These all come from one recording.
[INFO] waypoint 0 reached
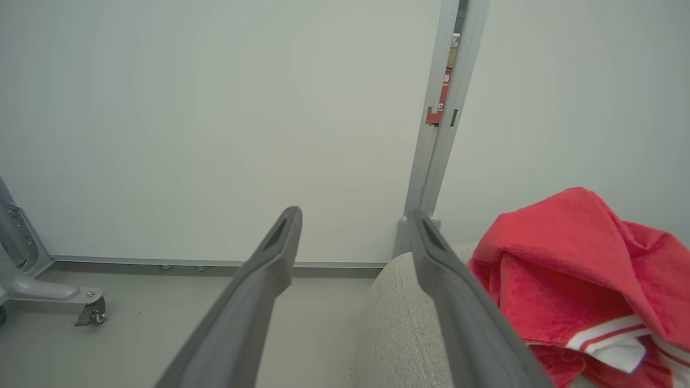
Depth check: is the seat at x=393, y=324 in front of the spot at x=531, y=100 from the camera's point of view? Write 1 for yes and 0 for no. 1
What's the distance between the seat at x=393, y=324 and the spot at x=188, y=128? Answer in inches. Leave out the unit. 20.9
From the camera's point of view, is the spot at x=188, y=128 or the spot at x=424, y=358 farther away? spot at x=188, y=128
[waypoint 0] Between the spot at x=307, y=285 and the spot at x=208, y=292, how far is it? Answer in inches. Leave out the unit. 10.5
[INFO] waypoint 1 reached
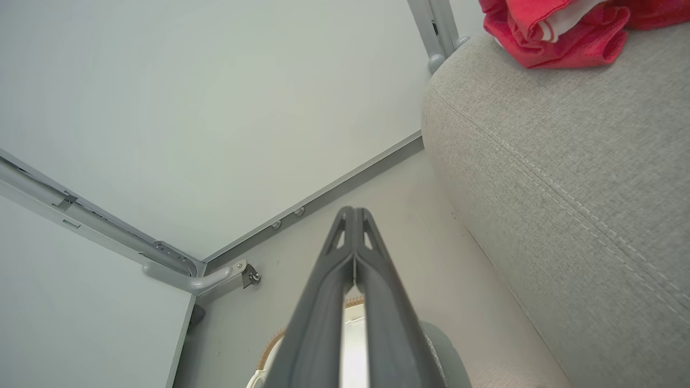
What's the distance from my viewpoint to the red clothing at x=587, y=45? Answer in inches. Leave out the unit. 7.6
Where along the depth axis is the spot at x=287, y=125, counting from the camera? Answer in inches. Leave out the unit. 26.3
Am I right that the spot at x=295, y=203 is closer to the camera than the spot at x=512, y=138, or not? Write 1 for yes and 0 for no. 0
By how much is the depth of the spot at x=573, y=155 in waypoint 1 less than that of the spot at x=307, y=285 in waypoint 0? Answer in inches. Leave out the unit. 22.1
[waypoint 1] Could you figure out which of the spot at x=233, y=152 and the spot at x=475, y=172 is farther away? spot at x=233, y=152
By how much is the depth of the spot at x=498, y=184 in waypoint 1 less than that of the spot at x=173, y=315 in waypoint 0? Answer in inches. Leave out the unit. 15.8
